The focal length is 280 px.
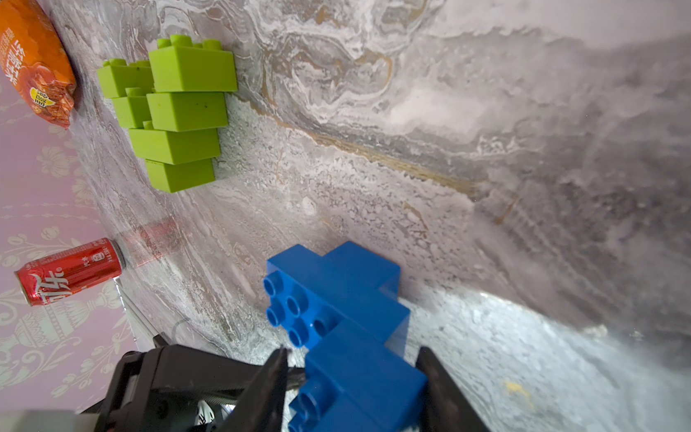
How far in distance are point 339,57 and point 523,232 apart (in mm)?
94

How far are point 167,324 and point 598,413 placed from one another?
507 millimetres

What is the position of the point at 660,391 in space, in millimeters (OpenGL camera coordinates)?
(95, -49, -85)

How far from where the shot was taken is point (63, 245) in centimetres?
52.7

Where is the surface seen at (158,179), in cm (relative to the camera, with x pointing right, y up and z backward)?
(-13.0, 2.4, -19.3)

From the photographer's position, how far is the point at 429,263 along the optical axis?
11.9cm

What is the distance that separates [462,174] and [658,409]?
0.089 metres

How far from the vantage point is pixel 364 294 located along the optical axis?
0.353 ft

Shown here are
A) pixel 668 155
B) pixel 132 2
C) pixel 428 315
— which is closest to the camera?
pixel 668 155

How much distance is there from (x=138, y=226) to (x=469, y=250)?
1.367ft

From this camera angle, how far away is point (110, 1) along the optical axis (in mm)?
227

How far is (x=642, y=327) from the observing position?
8.2 cm

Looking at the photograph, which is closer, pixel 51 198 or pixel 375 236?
pixel 375 236

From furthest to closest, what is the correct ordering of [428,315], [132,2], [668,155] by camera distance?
[132,2], [428,315], [668,155]

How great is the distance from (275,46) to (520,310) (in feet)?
0.495

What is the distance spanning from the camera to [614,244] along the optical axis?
80 millimetres

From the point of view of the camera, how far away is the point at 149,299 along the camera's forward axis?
0.460 meters

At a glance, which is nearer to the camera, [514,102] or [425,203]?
[514,102]

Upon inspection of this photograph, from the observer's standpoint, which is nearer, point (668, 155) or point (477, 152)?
point (668, 155)

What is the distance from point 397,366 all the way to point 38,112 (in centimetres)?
54.2

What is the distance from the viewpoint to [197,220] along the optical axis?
251 mm

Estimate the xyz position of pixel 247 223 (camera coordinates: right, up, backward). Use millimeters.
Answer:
(-70, -4, -200)

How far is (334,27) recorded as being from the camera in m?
0.112
